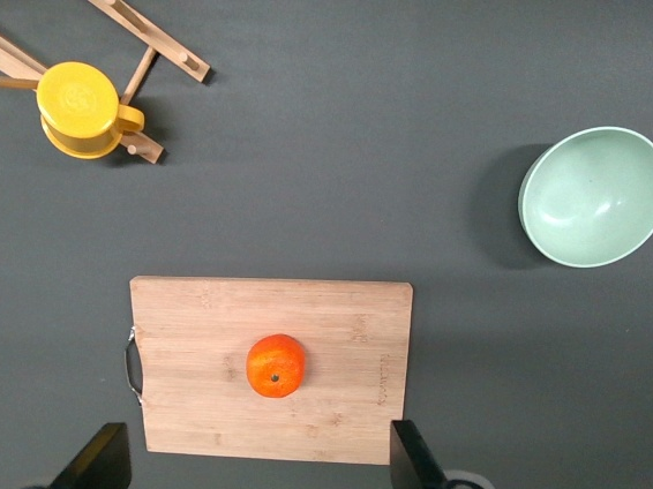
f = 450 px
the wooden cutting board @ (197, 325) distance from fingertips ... 39 cm
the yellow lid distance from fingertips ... 37 cm
